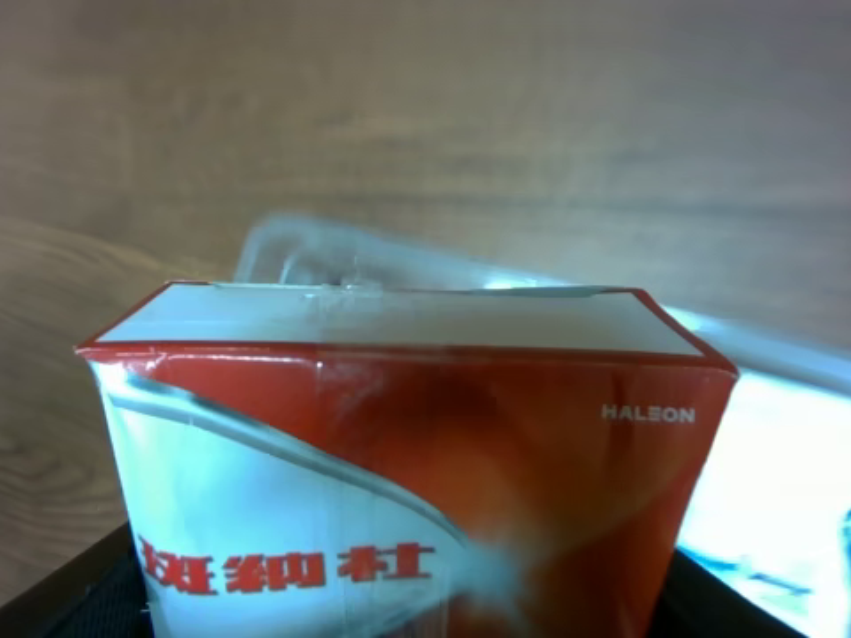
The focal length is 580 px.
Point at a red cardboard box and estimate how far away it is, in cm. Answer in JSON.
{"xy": [408, 454], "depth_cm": 6.3}
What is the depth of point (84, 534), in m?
0.40
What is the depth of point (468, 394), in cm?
6.1
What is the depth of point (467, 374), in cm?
6.0
